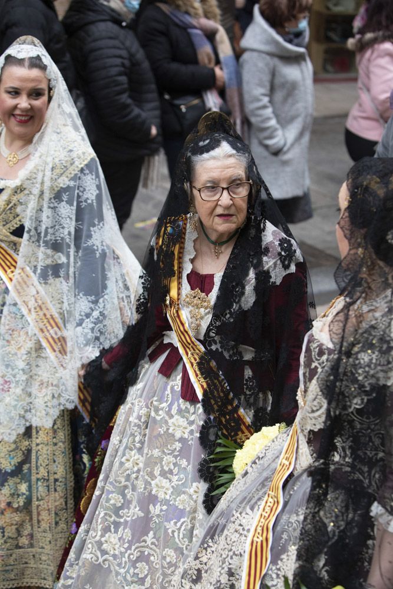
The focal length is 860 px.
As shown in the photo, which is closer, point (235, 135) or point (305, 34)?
point (235, 135)

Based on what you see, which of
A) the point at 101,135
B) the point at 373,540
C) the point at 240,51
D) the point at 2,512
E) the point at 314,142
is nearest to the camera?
the point at 373,540

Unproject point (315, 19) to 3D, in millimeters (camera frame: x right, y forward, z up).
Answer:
(1627, 11766, 3764)

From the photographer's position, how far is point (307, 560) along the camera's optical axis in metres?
2.04

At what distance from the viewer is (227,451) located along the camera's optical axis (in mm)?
2764

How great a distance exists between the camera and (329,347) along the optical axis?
2111mm

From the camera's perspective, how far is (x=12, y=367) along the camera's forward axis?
3324 mm

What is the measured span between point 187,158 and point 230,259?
0.38m

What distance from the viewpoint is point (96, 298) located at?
341 centimetres

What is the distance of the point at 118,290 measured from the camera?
3.54 metres

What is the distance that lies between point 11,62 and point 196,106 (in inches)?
92.3

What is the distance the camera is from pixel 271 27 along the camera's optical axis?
207 inches

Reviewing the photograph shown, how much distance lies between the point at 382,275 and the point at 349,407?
319 mm

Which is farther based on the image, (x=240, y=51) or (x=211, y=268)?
(x=240, y=51)

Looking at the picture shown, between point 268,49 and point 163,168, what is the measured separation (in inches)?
140

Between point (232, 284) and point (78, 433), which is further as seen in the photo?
point (78, 433)

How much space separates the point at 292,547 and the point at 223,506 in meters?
0.34

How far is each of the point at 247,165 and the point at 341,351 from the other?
1019 mm

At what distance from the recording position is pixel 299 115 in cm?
552

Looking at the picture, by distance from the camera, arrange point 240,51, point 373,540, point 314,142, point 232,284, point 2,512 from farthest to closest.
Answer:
point 314,142
point 240,51
point 2,512
point 232,284
point 373,540

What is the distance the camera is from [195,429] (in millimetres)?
2826

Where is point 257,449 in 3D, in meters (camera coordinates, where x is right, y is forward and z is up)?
(0.18, 2.56, -0.46)

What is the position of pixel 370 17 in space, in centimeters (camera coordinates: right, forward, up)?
(105, 521, 167)
